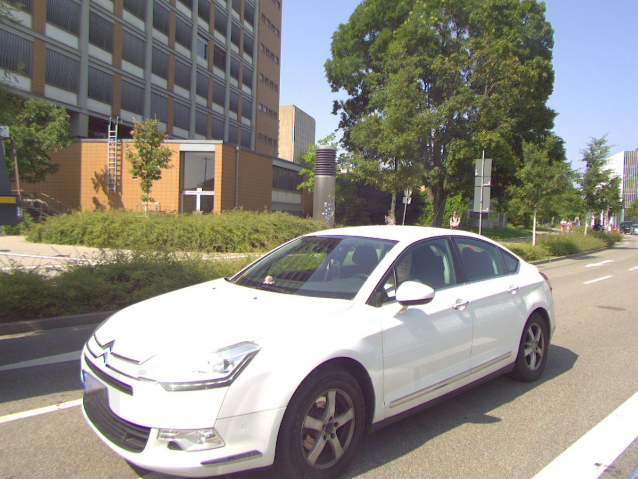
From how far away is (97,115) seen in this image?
31075 mm

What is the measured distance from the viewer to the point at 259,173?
28.7 metres

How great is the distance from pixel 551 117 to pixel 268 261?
105 feet

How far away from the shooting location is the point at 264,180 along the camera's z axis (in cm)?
2939

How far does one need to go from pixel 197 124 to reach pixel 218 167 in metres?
21.7

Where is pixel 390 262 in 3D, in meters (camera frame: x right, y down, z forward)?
(0.50, 0.16, 3.38)

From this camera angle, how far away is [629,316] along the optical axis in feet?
26.3

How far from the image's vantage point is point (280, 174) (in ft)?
106

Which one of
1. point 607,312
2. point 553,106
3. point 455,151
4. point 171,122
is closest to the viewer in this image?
point 607,312

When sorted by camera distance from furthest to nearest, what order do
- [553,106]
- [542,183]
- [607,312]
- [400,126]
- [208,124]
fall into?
[208,124]
[553,106]
[542,183]
[400,126]
[607,312]

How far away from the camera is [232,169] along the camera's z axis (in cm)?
2555

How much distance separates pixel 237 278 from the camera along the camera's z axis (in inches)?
164

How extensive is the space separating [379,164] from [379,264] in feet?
32.3

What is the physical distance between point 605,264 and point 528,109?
15.4m

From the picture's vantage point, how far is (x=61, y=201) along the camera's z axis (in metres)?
26.3

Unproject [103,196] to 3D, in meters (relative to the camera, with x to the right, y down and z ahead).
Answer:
(-12.36, -2.36, 25.85)

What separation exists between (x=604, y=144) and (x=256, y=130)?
1469 inches

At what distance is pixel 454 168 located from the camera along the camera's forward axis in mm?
32944

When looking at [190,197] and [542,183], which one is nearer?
[542,183]

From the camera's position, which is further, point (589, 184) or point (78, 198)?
point (589, 184)

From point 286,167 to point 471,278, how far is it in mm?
29529

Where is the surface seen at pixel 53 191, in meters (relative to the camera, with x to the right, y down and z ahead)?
(-15.65, -2.69, 26.43)

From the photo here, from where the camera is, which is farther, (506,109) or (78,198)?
(506,109)
